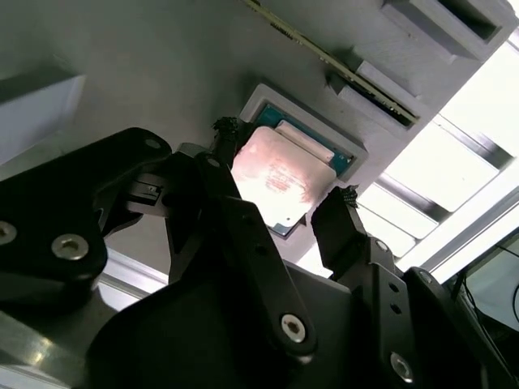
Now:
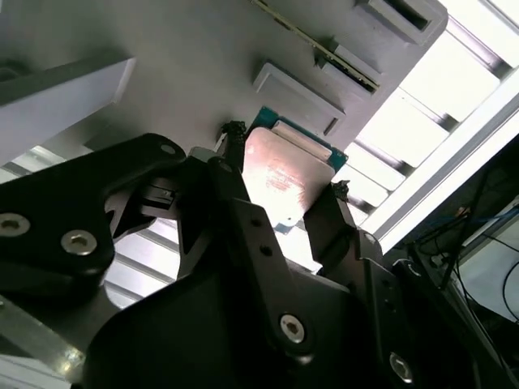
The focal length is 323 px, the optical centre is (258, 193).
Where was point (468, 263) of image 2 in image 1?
[476, 274]
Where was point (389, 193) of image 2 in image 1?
[417, 241]
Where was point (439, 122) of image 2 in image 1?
[484, 155]
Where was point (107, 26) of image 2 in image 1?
[43, 33]
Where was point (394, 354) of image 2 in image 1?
on the gripper
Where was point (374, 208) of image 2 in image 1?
[397, 258]
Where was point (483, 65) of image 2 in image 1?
out of view
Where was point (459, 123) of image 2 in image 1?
[512, 159]
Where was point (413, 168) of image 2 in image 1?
[449, 213]
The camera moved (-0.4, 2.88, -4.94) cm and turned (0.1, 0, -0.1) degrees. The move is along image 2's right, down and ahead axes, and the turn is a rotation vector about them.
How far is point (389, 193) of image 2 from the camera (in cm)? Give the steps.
Match in image 1: (417, 241)
Lens distortion: small
Without the rotation = (417, 241) rotated by (-0.1, 0, 0.1) degrees = (417, 242)
Disparity in y = 242 - 193 = 49 px
Pixels from centre = 242 - 193 = 49 px
Depth = (focal length × move down - pixels from centre × move ahead) / disparity = (323 × 2.88 - 49 × (-4.94)) / 49 = (930.24 - (-242.06)) / 49 = 1172.3 / 49 = 23.9 cm
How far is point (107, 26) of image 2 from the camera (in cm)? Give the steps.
Match in image 1: (43, 33)
Lens distortion: small
Without the rotation = (43, 33) rotated by (-0.1, 0, 0.1) degrees = (43, 33)
Disparity in x = 43 - 107 = -64 px
Pixels from centre = 43 - 258 = -215 px
Depth = (focal length × move right - pixels from centre × move ahead) / disparity = (323 × (-0.4) - (-215) × (-4.94)) / (-64) = (-129.2 - 1062.1) / (-64) = -1191.3 / (-64) = 18.6 cm
